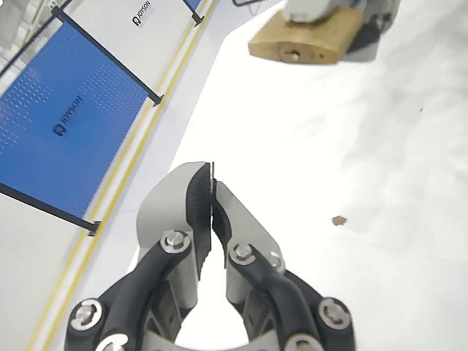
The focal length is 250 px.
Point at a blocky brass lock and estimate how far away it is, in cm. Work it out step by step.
Position in the image: (303, 43)
Edges: (253, 36), (354, 36)
Span in the image = 354 − 253 = 101 px
Physical span ≈ 4.4 cm
Distance from the camera = focal length × physical span ÷ span in the image = 250 × 4.4 ÷ 101 = 10.9 cm
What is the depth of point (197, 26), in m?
3.095
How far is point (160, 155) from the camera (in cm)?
202.3
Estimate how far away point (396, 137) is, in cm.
26.1
